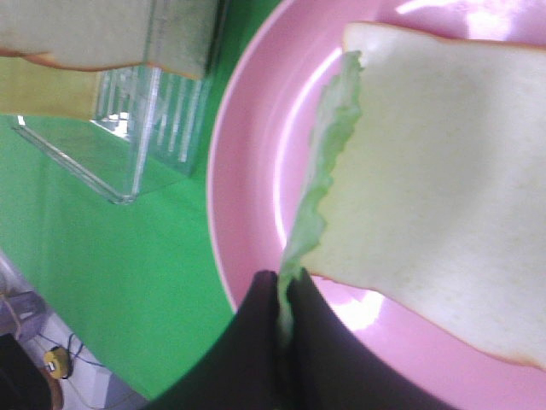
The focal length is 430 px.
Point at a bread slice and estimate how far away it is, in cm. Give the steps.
Position in the image: (431, 218)
Edges: (415, 311), (456, 40)
Size in the image = sqrt((456 - 415)**2 + (311 - 40)**2) = 274 px
Real size ~ 9.6 cm
Distance from the camera = focal length * real size / size in the image = 430 * 9.6 / 274 = 15.1 cm
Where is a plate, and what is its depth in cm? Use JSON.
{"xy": [264, 121], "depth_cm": 20.8}
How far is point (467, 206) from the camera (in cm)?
14.1
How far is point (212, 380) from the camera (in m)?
0.069
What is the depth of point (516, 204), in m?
0.132
